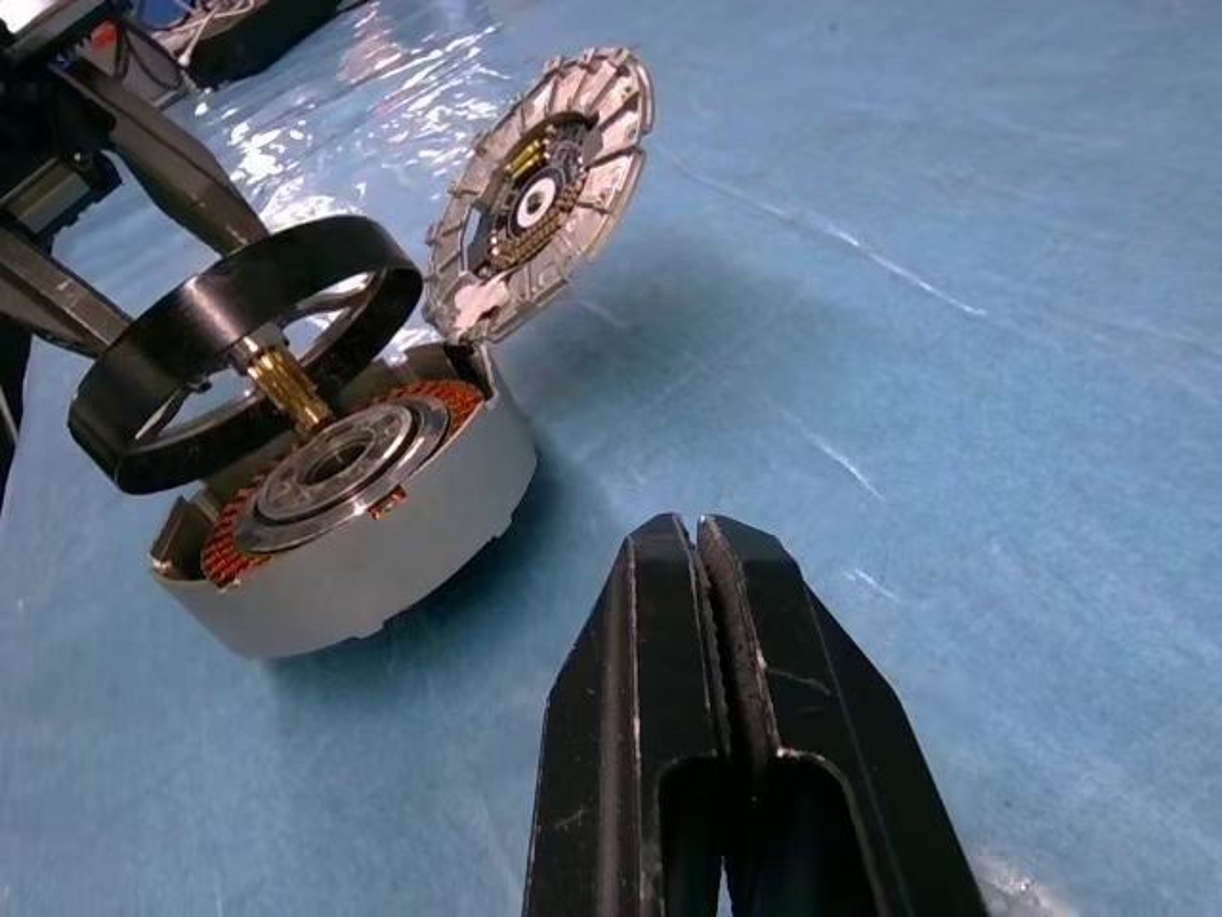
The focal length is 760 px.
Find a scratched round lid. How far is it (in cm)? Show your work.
Location: (541, 195)
Opposite edges: (426, 314), (647, 76)
Size in the image = √((647 - 426)² + (314 - 76)²) = 325 px
Real size ≈ 8.8 cm
Distance from the camera = focal length × real size / size in the image = 760 × 8.8 / 325 = 20.6 cm
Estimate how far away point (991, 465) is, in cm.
16.3
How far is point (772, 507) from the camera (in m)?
0.176
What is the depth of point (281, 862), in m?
0.161
